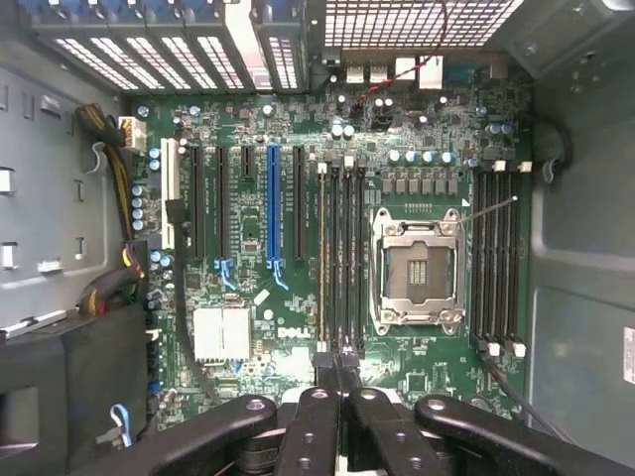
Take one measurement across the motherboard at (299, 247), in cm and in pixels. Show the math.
True size: about 30.5 cm
Edge pixels: (150, 253), (527, 240)
Size in the image = sqrt((527 - 150)^2 + (253 - 240)^2) = 377 px
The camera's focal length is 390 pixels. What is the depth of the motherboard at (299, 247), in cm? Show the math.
Distance = focal length * true size / size in the image = 390 * 30.5 / 377 = 31.6 cm
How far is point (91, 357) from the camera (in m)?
0.228
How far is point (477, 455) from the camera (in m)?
0.094
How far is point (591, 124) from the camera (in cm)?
24.9
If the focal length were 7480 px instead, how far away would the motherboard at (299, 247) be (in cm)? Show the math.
Distance = focal length * true size / size in the image = 7480 * 30.5 / 377 = 605.1 cm
